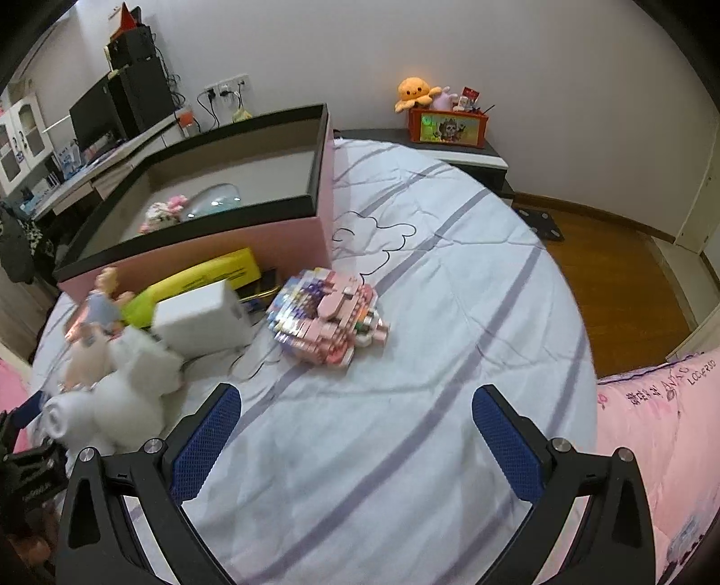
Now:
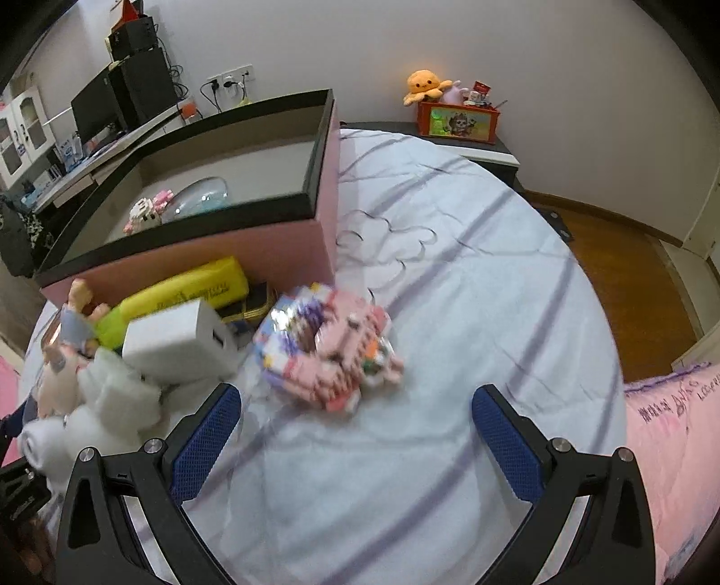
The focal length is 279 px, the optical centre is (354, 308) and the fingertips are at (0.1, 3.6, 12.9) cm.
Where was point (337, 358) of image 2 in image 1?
[335, 320]
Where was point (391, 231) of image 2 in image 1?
[378, 228]
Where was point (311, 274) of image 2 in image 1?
[313, 261]
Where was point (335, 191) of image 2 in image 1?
[330, 195]
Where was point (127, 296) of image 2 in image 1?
[152, 283]
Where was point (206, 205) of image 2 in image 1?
[221, 207]
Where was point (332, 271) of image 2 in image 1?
[329, 260]
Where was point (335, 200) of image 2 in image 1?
[331, 203]
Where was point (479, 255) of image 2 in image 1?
[453, 245]
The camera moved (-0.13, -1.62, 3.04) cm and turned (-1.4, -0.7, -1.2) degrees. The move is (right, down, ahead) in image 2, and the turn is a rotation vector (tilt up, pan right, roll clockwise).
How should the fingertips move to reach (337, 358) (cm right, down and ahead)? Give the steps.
Match in image 1: (335, 320)
Lens distortion: small
Without the rotation = (335, 320) rotated by (1.4, 0.7, 1.2) degrees = (338, 313)
Disparity in y = 313 - 358 = -45 px
Pixels from centre = 313 - 308 = 5 px
Depth = (focal length · move down - pixels from centre · move ahead) / disparity = (279 · (-1.62) - 5 · 3.04) / (-45) = (-451.98 - 15.2) / (-45) = -467.18 / (-45) = 10.4 cm
Right of the camera = (x - centre x) · depth / focal length = (337 - 354) · 10.4 / 279 = -0.6 cm
Down from the camera = (y - centre y) · depth / focal length = (358 - 308) · 10.4 / 279 = 1.9 cm
From the fingertips = (right, down, depth) - fingertips = (-0.6, 1.9, 10.4) - (0.1, 3.6, 12.9) = (-0.7, -1.7, -2.5) cm
If I closed now, would that point be between the fingertips? no
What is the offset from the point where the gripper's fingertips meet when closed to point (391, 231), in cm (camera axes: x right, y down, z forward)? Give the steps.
Match in image 1: (378, 228)
Lens distortion: too large to triangulate
Depth by eye ≈ 16.6 cm
Right of the camera ≈ 2.3 cm
Down from the camera ≈ -4.7 cm
From the fingertips = (right, down, depth) - fingertips = (2.3, -4.7, 16.6) - (0.1, 3.6, 12.9) = (2.2, -8.3, 3.7) cm
If I closed now, would that point be between the fingertips? no
